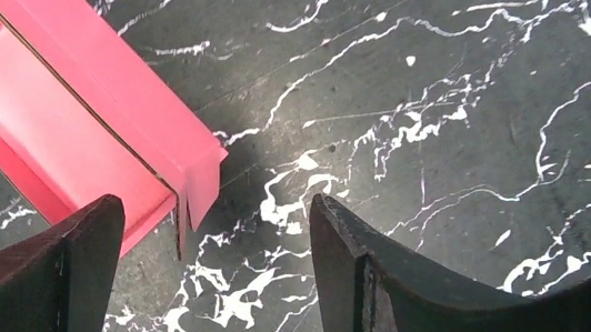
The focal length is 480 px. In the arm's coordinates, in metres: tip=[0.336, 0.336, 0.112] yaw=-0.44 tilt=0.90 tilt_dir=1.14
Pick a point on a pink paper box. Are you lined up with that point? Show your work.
Pink paper box: pixel (59, 127)
Going straight down, the gripper lands at: (222, 188)
Error right in the picture ≈ -0.082 m
Error up in the picture ≈ 0.032 m
Picture right, in the arm's axes = (cos(yaw), sin(yaw)) = (cos(-0.44), sin(-0.44)) = (0.905, -0.426)
Picture up, in the arm's axes = (-sin(yaw), cos(yaw)) = (0.426, 0.905)
Move = error right × picture right + error up × picture up = -0.082 × (0.905, -0.426) + 0.032 × (0.426, 0.905) = (-0.061, 0.064) m
New position = tip + move = (0.336, 0.336) + (-0.061, 0.064) = (0.275, 0.400) m
Length of the move = √((-0.061)² + 0.064²) = 0.088 m
Lined up (within 0.02 m)? 0.088 ≥ 0.02, so no
